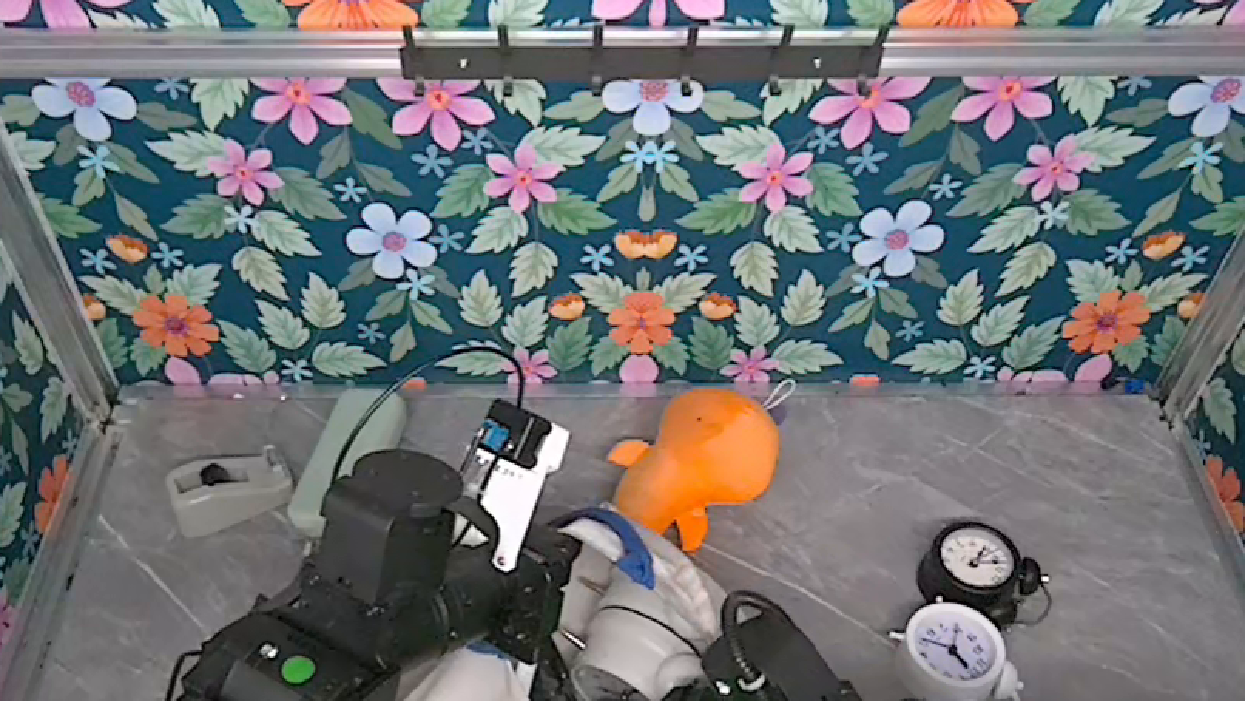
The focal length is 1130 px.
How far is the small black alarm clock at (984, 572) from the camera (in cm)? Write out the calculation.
Opposite edges: (923, 556), (1044, 587)
Actual span ≈ 12.0 cm
Span in pixels = √((1044 − 923)² + (587 − 556)²) = 125 px
Distance = focal length × actual span ÷ span in pixels = 1130 × 12.0 ÷ 125 = 108.5 cm
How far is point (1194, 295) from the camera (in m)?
1.171
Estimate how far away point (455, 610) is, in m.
0.631
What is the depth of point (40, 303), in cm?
114.5
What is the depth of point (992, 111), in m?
1.014
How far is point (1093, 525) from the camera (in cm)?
111.9
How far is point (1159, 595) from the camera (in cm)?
106.5
